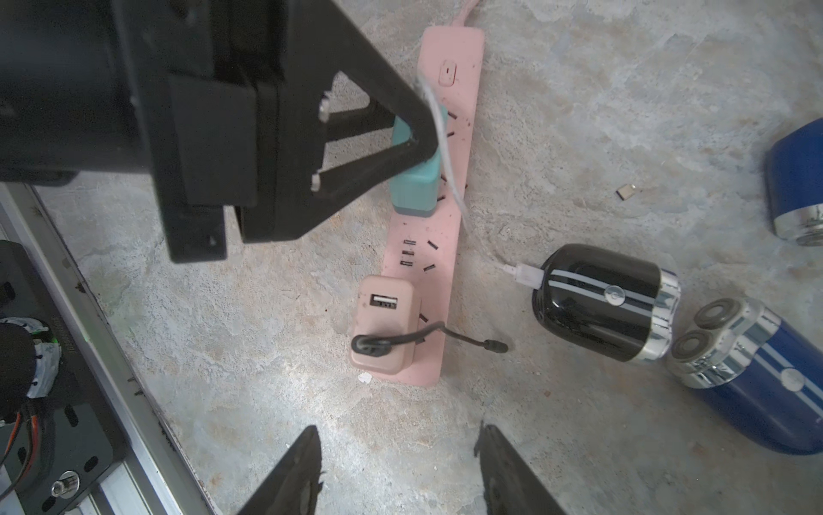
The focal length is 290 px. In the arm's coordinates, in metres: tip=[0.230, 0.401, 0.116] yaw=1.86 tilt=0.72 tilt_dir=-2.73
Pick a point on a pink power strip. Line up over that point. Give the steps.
Pink power strip: pixel (421, 243)
Going straight down, the gripper lands at: (416, 394)
Error right in the picture ≈ 0.005 m
Error up in the picture ≈ 0.087 m
Picture right, in the arm's axes = (cos(yaw), sin(yaw)) = (cos(1.86), sin(1.86)) = (-0.285, 0.958)
Picture up, in the arm's axes = (-sin(yaw), cos(yaw)) = (-0.958, -0.285)
Move = error right · picture right + error up · picture up = 0.005 · (-0.285, 0.958) + 0.087 · (-0.958, -0.285) = (-0.085, -0.020) m
Target = tip + move = (0.230, 0.401) + (-0.085, -0.020) = (0.145, 0.381) m
Length of the move = √((-0.085)² + (-0.020)²) = 0.087 m
Already lined up (within 0.02 m)? 0.087 ≥ 0.02, so no
